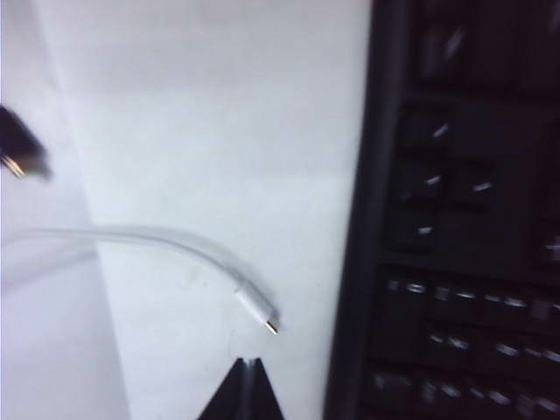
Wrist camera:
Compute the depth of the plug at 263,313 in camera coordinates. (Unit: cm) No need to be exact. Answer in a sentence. The plug at 263,313 has a depth from the camera of 17 centimetres.
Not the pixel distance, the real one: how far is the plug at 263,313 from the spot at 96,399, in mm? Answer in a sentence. The plug at 263,313 and the spot at 96,399 are 78 millimetres apart.
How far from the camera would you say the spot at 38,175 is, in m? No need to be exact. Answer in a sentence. The z-distance from the camera to the spot at 38,175 is 0.16 metres.
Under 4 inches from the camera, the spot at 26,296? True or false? False.
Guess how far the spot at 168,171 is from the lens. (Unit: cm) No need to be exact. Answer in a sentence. The range from the camera to the spot at 168,171 is 17 centimetres.
